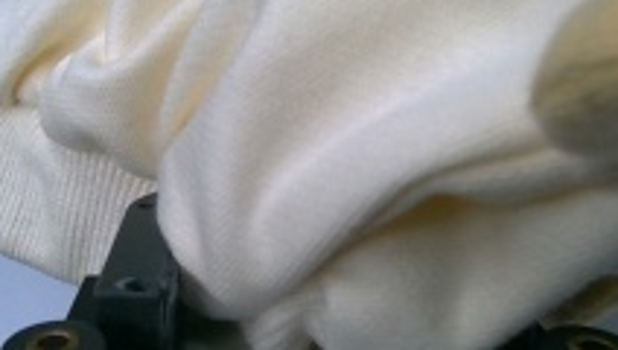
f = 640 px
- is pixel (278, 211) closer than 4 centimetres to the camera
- no
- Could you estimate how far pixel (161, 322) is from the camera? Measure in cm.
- roughly 7.4 centimetres
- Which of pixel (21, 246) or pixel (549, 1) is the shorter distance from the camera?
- pixel (549, 1)
